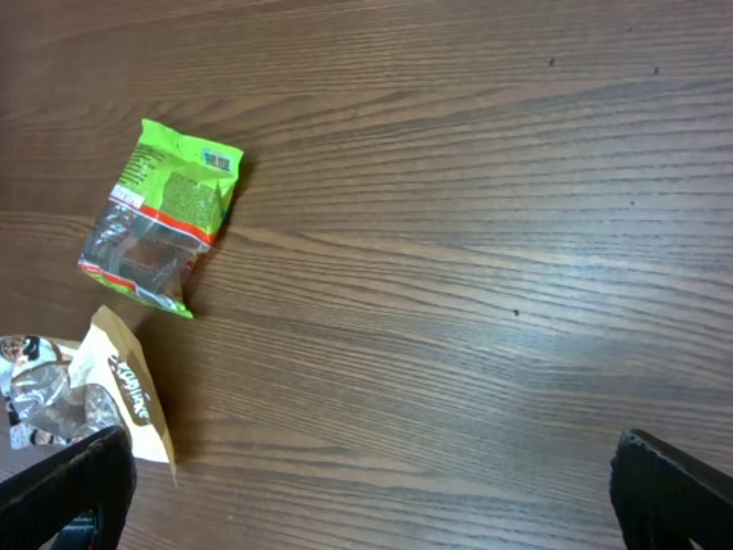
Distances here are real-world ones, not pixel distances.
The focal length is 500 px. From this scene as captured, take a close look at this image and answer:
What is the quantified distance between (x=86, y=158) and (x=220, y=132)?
18.1cm

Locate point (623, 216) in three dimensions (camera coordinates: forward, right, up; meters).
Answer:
(0.323, 0.170, 0.039)

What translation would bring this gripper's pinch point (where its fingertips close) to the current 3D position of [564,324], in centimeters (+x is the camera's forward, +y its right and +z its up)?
(23.6, 13.2, 0.1)

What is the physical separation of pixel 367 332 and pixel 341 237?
80mm

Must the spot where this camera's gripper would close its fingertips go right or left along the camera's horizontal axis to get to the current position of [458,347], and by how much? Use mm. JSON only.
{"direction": "right", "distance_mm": 66}

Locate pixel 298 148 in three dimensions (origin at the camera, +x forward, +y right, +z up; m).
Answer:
(0.429, -0.059, 0.109)

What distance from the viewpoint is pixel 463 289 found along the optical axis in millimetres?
361

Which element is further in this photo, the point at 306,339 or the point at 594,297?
the point at 306,339

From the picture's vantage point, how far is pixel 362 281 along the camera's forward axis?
0.39 m

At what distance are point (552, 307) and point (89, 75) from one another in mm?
540

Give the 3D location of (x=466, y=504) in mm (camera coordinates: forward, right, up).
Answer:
(344, 70, -160)

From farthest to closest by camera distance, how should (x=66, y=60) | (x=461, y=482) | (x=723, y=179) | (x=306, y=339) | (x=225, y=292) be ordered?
(x=66, y=60), (x=225, y=292), (x=306, y=339), (x=461, y=482), (x=723, y=179)

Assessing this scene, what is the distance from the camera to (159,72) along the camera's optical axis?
0.50m

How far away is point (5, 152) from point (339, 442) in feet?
1.76

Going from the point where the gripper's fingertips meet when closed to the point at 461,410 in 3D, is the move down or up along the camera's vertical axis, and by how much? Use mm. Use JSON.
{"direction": "down", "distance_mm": 62}

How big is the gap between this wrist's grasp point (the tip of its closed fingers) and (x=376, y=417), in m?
0.29

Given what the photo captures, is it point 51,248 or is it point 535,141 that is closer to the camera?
point 535,141

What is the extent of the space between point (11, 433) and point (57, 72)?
1.310 feet

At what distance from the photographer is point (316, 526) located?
386mm

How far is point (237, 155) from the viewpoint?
436 millimetres

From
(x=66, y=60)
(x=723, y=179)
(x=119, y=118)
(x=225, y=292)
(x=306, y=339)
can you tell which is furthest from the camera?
(x=66, y=60)

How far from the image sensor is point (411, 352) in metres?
0.37

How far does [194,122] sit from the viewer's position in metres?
0.48

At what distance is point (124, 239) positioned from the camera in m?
0.45

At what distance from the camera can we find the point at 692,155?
0.31 metres

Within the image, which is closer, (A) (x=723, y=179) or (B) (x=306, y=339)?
(A) (x=723, y=179)

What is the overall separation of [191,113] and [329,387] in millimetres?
296
